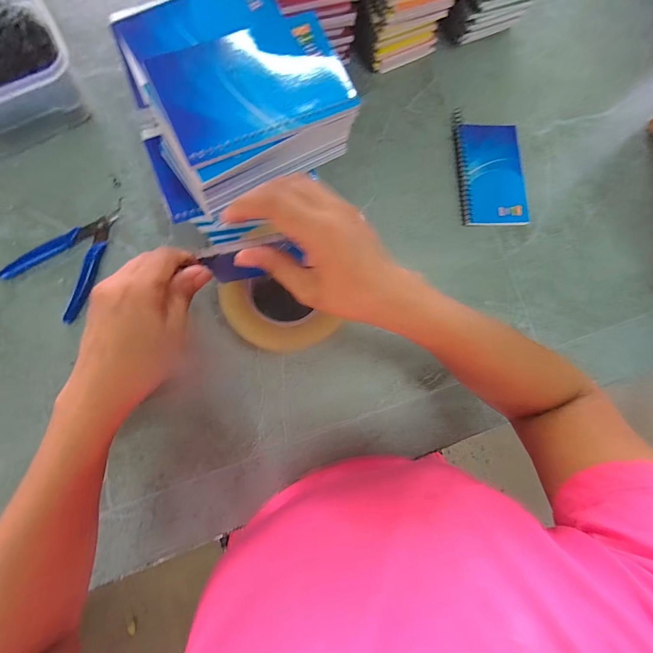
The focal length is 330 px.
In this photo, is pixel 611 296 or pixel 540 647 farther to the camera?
pixel 611 296

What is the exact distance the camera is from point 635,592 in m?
0.15

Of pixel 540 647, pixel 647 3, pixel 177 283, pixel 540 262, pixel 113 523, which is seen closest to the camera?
pixel 540 647

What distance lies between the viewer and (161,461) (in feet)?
1.14

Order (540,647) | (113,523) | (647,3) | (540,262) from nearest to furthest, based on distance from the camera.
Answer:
(540,647) < (113,523) < (540,262) < (647,3)

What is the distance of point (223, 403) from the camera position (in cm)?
35.8

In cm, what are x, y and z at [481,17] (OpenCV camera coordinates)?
(19.2, -38.4, 40.7)

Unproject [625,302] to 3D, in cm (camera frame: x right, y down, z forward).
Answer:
(38.3, -3.1, 42.0)

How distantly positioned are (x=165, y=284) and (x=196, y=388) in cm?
17.0

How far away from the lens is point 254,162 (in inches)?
9.45

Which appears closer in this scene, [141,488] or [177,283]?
[177,283]

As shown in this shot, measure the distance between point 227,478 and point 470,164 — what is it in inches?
18.48

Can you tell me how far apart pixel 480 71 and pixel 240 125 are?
15.43 inches

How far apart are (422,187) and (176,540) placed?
48.7 cm

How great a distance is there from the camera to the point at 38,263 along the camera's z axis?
13.83 inches

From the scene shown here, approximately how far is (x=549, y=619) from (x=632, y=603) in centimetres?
3.8

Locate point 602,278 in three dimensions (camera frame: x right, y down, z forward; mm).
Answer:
(352, -61, 419)

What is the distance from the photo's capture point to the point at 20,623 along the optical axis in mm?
205

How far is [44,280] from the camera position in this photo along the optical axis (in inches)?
13.94

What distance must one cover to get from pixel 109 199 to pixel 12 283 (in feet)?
0.44

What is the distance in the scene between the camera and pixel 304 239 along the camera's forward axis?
182mm

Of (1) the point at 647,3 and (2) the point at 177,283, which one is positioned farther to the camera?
(1) the point at 647,3

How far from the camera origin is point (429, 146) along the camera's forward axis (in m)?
0.42
